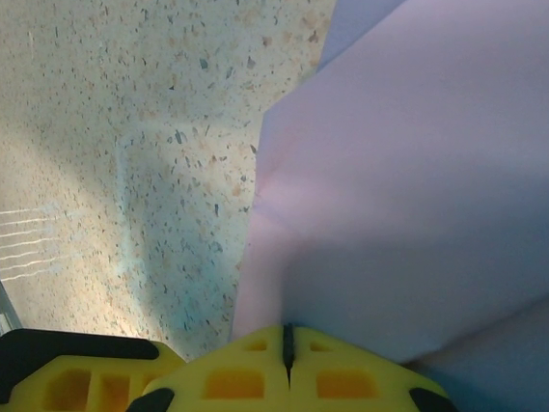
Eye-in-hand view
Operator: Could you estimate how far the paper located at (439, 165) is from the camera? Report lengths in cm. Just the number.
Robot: 6.1
